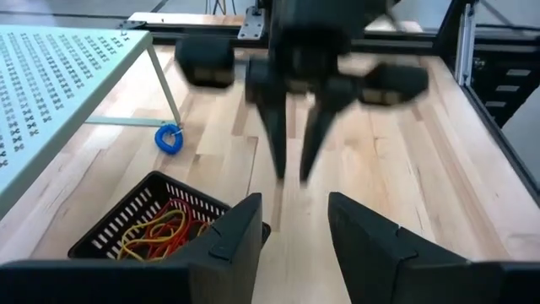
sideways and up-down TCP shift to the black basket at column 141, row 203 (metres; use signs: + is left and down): (+0.16, +0.10)
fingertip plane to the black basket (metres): 0.17
